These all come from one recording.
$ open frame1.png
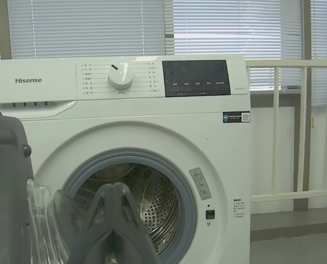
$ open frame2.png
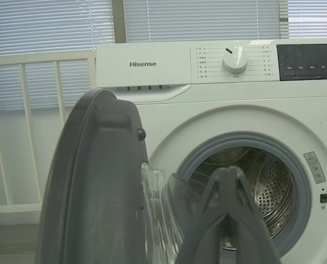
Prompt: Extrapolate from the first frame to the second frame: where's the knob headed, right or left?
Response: Right

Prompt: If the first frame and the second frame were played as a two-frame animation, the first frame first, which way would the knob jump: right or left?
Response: Right

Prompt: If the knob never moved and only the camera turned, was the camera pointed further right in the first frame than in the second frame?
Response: Yes

